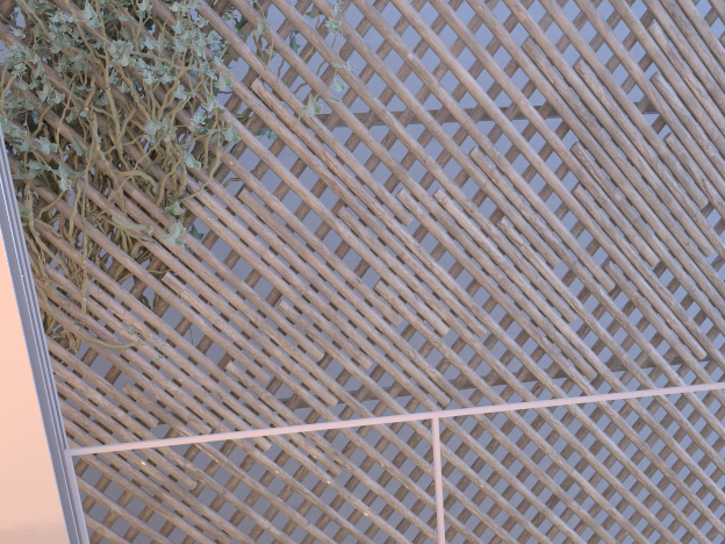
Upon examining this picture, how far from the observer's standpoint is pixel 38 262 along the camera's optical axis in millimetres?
2878

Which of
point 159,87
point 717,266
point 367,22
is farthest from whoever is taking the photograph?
point 717,266

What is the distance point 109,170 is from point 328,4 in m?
0.75

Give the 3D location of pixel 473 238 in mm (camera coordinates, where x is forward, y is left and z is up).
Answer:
(3227, -343, 92)

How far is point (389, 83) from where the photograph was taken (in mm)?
3149

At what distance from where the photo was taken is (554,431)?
3362mm

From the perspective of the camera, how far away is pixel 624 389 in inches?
132

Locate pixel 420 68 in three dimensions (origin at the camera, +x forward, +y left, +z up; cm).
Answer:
(317, -17, 53)

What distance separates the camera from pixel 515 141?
10.7 feet

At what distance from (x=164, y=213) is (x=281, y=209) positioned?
0.33 m

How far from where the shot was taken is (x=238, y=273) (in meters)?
4.38

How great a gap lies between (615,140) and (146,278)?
1502 millimetres

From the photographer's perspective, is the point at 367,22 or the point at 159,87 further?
the point at 367,22

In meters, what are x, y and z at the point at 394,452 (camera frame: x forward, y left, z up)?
(4.49, -0.14, -0.78)

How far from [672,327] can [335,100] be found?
4.39ft

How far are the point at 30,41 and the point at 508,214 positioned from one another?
1.38 m

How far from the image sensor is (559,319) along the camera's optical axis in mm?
3291

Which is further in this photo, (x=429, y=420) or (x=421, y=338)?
(x=421, y=338)

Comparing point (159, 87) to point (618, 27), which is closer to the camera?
point (159, 87)

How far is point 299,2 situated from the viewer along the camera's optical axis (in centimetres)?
315

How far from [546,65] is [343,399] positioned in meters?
1.12

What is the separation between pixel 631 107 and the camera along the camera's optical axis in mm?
3341

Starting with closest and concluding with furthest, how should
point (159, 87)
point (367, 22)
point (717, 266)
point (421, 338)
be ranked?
point (159, 87) < point (367, 22) < point (717, 266) < point (421, 338)
